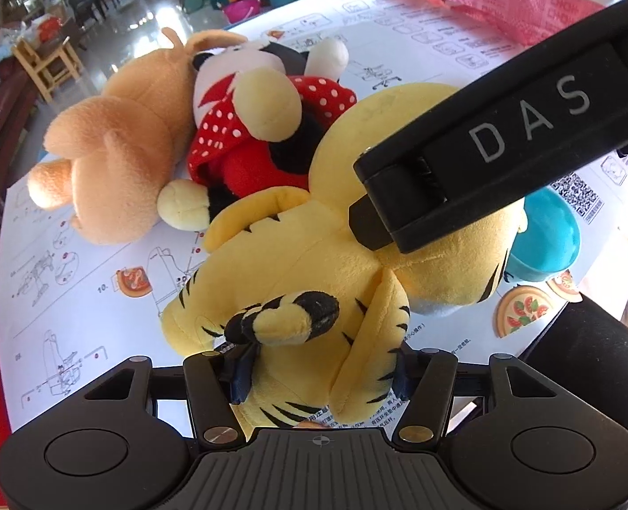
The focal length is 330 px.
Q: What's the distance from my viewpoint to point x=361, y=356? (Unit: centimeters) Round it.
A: I'd say 11 centimeters.
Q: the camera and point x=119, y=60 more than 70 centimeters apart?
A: Yes.
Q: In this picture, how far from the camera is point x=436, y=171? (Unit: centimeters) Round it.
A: That's 7 centimeters.
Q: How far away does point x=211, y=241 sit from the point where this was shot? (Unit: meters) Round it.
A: I'd say 0.16 meters.
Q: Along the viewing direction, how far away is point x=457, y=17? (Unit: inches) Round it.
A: 15 inches, roughly.
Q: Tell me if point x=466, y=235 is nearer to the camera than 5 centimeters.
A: No.
